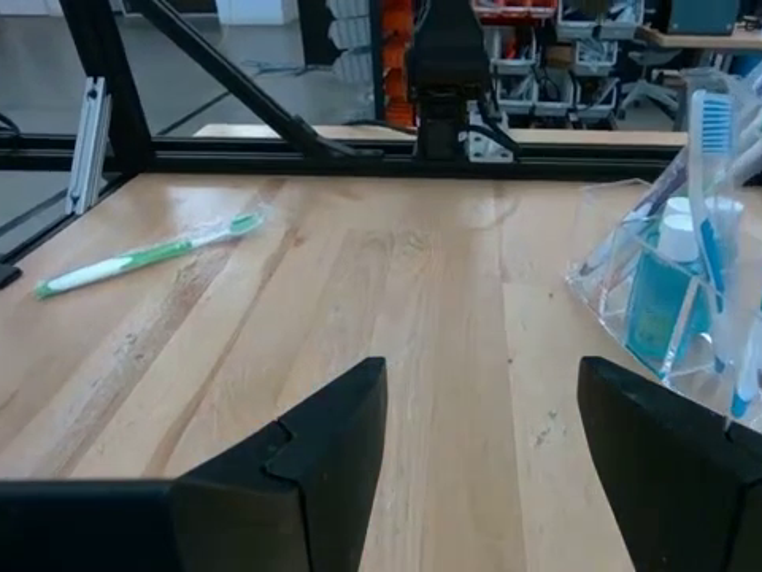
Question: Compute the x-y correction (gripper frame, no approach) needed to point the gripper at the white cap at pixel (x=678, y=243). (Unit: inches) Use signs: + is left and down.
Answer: (-5.2, 1.0)

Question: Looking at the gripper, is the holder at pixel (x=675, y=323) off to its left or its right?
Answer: right

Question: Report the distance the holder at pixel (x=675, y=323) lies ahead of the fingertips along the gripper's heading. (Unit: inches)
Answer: 7.3

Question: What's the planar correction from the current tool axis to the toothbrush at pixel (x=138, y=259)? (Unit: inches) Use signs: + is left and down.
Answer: (10.3, 2.9)

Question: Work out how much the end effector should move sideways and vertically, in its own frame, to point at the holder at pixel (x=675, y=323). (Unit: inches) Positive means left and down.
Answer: (-5.3, 2.8)

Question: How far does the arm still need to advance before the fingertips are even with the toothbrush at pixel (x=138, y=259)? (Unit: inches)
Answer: 12.5

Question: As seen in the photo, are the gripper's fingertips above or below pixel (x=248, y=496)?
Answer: above

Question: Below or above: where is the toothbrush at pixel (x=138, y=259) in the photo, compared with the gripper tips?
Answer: above

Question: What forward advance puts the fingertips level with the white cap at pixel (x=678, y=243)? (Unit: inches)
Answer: 7.5

